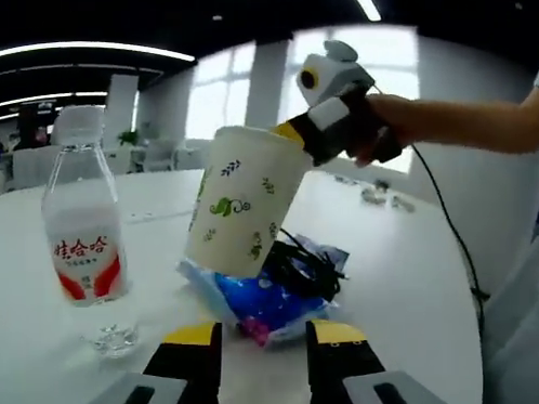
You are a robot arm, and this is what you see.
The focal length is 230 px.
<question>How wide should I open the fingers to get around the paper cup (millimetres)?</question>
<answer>53</answer>
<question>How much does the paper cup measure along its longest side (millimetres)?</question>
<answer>85</answer>
